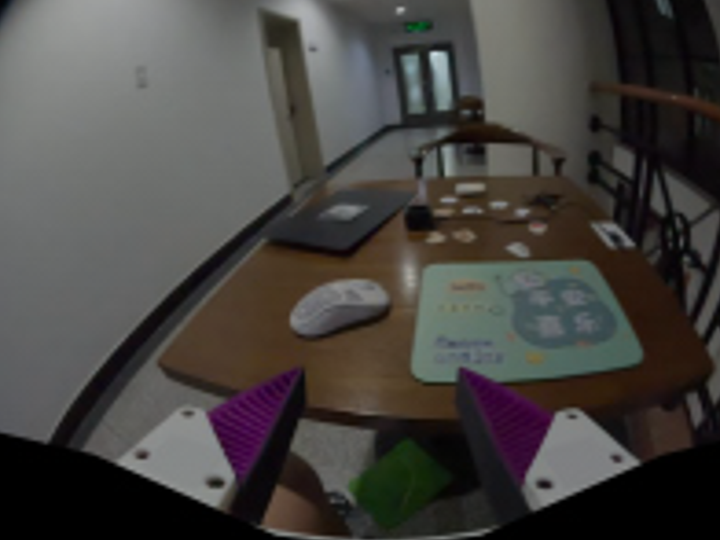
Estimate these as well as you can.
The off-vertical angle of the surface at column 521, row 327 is 90°.
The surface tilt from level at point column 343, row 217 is 1°.
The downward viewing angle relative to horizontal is 30°.
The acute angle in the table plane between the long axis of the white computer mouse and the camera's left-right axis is 17°.
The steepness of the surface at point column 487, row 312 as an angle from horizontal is 0°.
